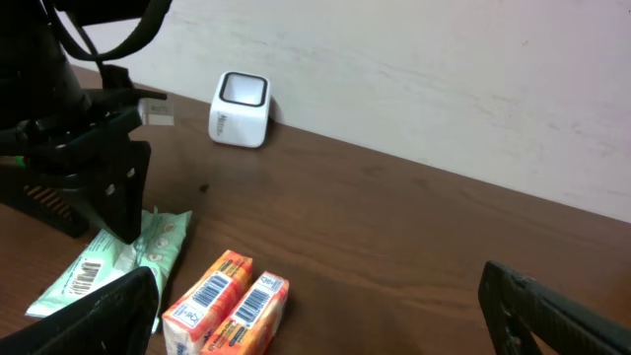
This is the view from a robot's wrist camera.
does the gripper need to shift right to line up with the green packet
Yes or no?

No

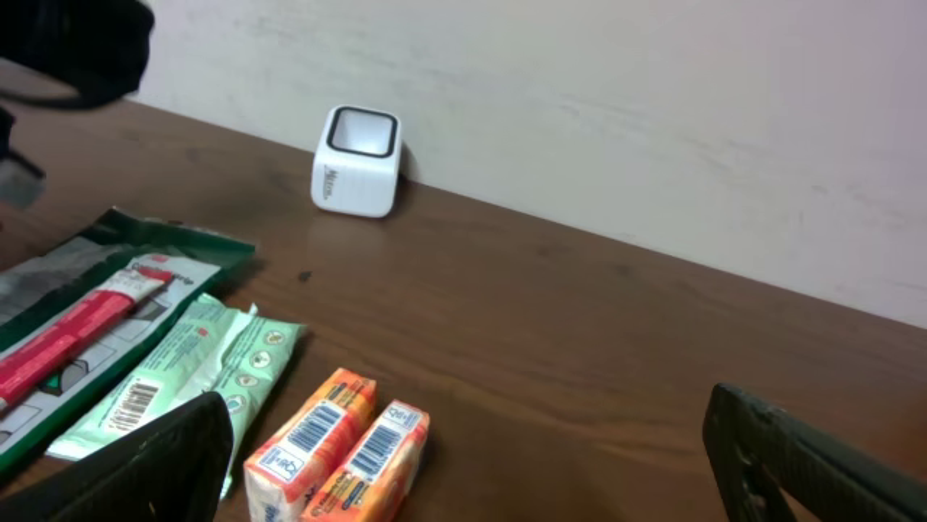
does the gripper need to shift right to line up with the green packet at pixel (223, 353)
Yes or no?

No

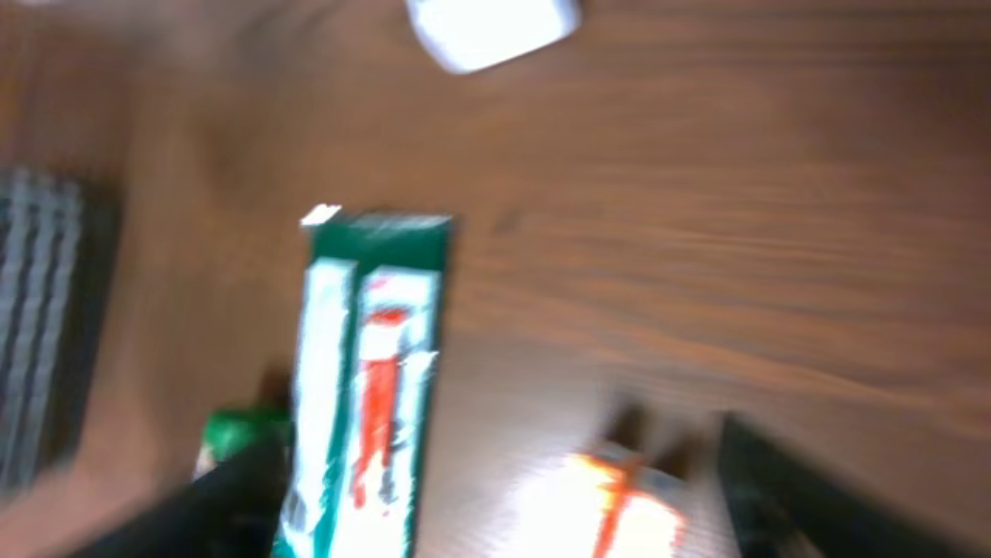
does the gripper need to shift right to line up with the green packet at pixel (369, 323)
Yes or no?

No

